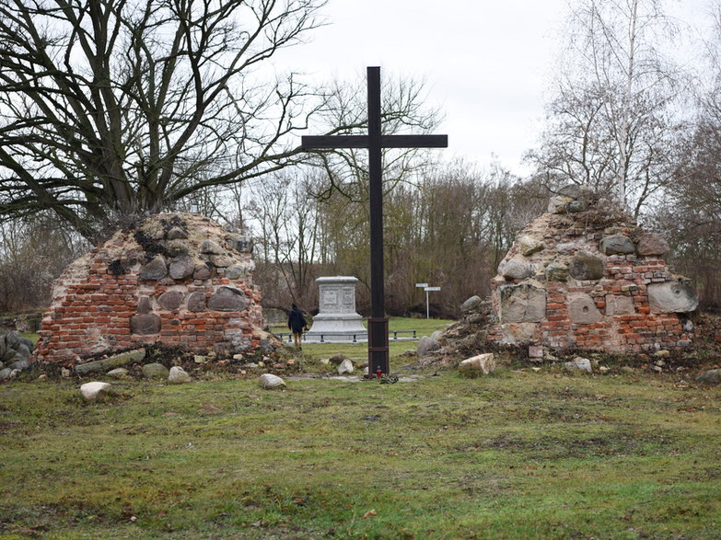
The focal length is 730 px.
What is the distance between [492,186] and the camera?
1436 inches

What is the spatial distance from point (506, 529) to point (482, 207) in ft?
108

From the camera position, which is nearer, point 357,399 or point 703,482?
point 703,482

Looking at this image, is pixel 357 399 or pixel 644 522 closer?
pixel 644 522

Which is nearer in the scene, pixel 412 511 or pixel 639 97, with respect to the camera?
pixel 412 511

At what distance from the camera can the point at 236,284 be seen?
12045 millimetres

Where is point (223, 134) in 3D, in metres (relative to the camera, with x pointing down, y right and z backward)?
(-3.26, -3.30, -17.62)

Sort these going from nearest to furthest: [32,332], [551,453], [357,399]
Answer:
1. [551,453]
2. [357,399]
3. [32,332]

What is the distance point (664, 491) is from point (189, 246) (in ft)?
30.1

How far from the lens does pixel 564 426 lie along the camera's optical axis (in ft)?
23.0

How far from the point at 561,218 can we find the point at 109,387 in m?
7.51

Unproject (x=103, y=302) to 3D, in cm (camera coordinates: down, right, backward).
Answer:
(52, -410, -1174)

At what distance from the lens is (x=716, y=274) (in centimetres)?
2630

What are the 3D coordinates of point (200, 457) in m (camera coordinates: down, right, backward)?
(1.50, -1.28, -5.86)

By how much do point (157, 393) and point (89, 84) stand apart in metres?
8.03

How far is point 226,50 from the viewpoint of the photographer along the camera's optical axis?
57.5 feet

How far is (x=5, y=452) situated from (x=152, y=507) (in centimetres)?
236

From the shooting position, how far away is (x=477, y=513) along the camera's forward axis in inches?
162

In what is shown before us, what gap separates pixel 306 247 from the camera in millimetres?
36534

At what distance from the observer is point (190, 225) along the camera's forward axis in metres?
12.5

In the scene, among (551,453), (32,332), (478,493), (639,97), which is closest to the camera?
(478,493)

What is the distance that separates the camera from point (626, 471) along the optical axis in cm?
511

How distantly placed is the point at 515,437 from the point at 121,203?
41.0 ft
